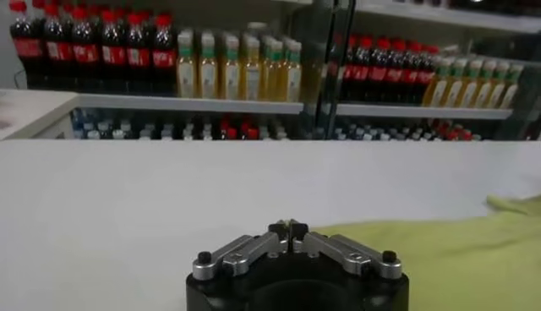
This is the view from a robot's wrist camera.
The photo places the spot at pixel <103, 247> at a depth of 0.241 metres.
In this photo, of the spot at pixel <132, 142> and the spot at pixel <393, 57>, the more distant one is the spot at pixel <393, 57>.
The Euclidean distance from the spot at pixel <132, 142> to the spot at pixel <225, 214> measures 0.218 metres.
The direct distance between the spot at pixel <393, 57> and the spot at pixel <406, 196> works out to 0.850 metres.
